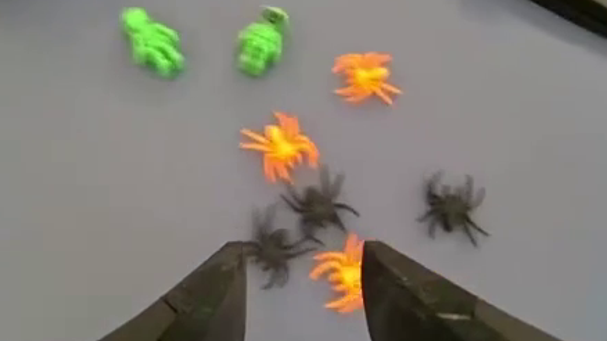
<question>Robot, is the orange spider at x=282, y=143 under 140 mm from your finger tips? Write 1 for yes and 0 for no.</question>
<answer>1</answer>
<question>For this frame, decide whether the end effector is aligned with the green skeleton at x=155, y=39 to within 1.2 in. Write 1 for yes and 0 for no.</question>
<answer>0</answer>
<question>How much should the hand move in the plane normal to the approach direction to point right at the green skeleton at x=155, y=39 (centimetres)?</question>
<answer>Left: 5.9 cm / up: 4.6 cm</answer>
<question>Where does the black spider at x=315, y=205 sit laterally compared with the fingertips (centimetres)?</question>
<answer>Right: 1.2 cm</answer>
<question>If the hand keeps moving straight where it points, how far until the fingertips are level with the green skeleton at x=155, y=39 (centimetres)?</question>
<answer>Around 11.8 cm</answer>
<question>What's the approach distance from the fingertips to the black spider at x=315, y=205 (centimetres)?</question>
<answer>Around 8.2 cm</answer>
